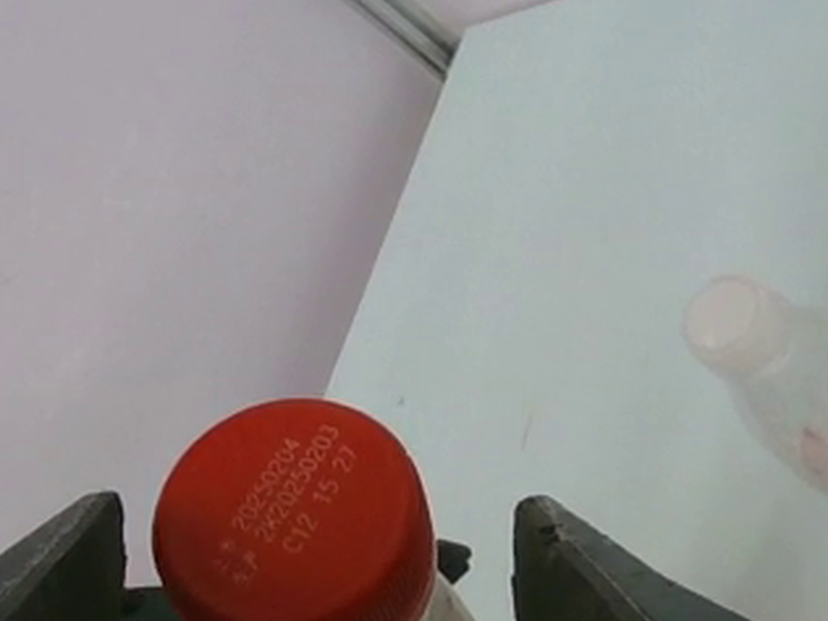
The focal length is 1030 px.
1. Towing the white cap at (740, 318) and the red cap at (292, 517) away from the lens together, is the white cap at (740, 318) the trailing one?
No.
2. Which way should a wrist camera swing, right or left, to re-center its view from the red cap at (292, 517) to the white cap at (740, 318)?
Right.
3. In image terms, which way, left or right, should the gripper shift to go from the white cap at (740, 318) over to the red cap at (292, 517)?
Left.
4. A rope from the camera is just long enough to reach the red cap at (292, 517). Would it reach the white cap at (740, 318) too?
No.
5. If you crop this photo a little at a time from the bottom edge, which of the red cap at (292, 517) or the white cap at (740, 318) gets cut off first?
The red cap.
